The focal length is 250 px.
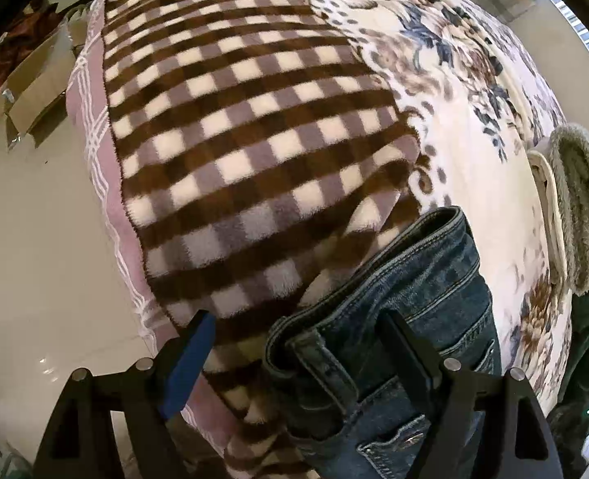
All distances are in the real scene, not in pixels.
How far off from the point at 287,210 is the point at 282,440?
133 mm

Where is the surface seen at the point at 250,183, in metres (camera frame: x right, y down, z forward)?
(-0.022, -0.028, 0.122)

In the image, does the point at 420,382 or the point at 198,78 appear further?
the point at 198,78

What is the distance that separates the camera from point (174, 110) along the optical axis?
0.118m

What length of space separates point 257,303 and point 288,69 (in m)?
0.142

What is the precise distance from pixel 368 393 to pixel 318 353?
0.043 m

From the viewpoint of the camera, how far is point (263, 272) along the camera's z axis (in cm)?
12.1

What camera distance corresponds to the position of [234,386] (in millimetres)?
112

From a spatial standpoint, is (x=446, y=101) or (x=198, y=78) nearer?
(x=198, y=78)

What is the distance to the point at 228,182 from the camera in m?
0.120

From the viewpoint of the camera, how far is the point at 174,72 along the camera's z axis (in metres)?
0.119

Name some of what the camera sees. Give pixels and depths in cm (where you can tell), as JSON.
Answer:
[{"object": "pale glossy floor", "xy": [29, 253]}, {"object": "brown checked blanket", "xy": [233, 130], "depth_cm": 12.4}, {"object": "white floral blanket", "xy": [479, 150], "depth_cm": 17.7}]

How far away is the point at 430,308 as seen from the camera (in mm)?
113

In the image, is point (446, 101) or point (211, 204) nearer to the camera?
point (211, 204)

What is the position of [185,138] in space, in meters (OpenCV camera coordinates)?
(-0.060, -0.055, 0.119)

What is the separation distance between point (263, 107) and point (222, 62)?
0.047m

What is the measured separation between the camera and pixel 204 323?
9.5 centimetres

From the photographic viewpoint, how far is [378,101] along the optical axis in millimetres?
148
